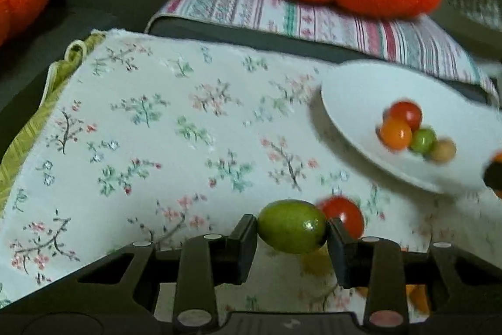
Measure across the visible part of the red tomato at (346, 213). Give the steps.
True span ≈ 3.3 cm
Endpoints: (326, 199), (364, 227)
Span in the image = √((364 - 326)² + (227 - 199)²) = 47 px
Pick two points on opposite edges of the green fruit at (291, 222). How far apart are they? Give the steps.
True span ≈ 2.4 cm
Endpoints: (289, 253), (293, 200)
Span in the image = √((293 - 289)² + (253 - 200)²) = 53 px
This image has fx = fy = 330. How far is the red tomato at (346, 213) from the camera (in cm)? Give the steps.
Depth = focal length × true span / span in the image = 330 × 3.3 / 47 = 23.2 cm
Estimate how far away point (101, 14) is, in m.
0.378
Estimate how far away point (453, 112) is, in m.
0.359
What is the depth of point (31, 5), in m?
0.244
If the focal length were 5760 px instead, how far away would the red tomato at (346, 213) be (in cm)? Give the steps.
Depth = focal length × true span / span in the image = 5760 × 3.3 / 47 = 404.4 cm
